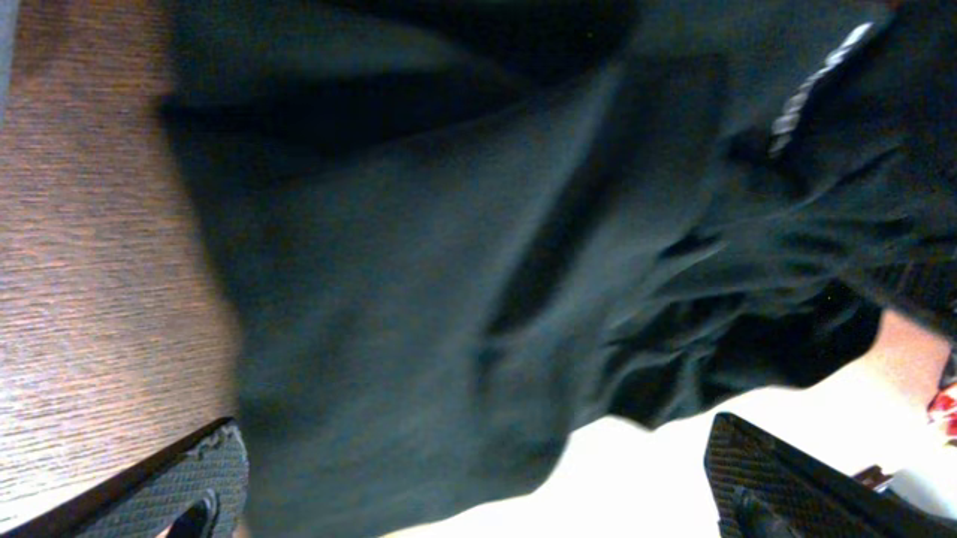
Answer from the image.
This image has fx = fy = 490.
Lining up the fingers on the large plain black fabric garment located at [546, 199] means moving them 2.5 centimeters to the right and 1.6 centimeters up.
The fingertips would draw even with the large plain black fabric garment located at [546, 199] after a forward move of 10.4 centimeters.
